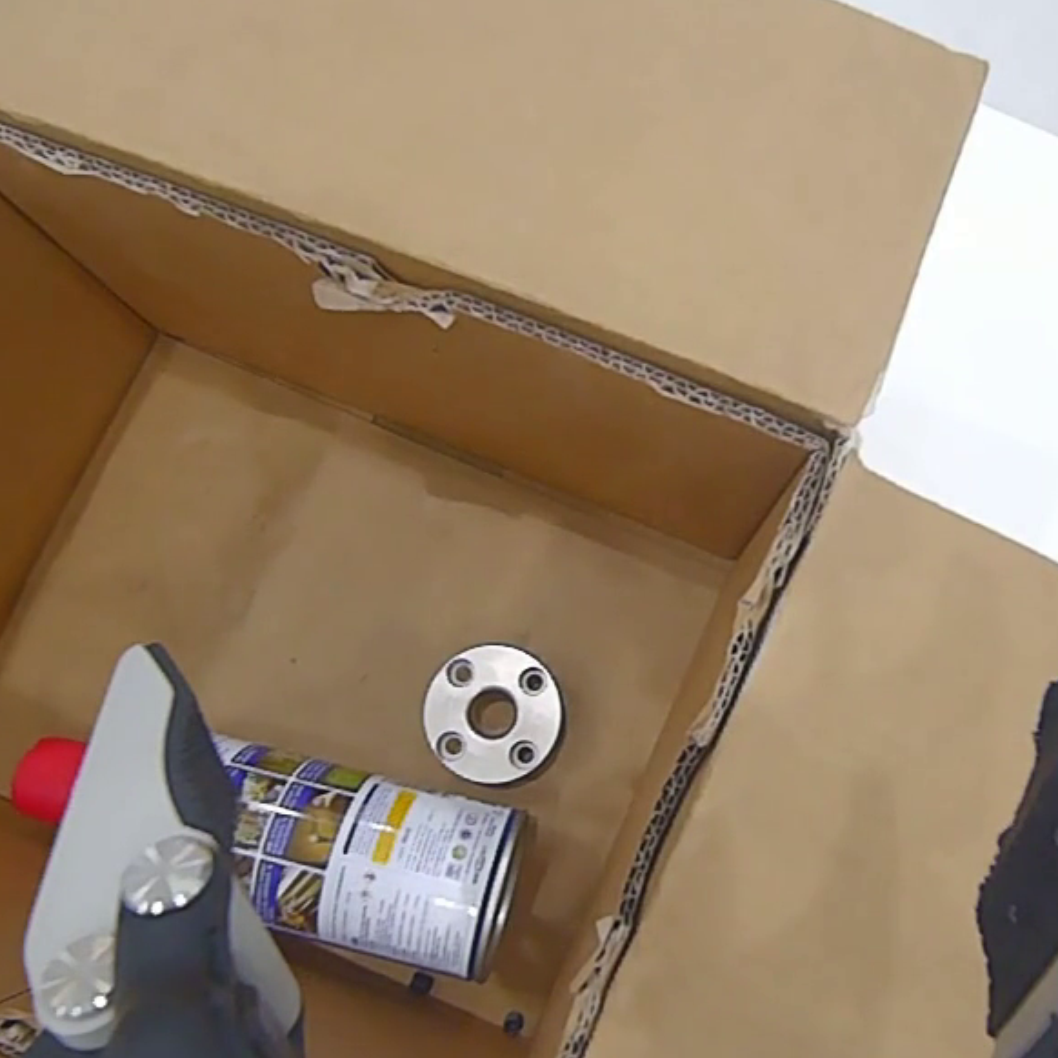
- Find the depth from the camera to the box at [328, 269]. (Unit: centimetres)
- 25 cm
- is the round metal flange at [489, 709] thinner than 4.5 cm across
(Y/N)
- N
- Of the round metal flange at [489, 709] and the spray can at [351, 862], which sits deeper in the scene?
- the round metal flange
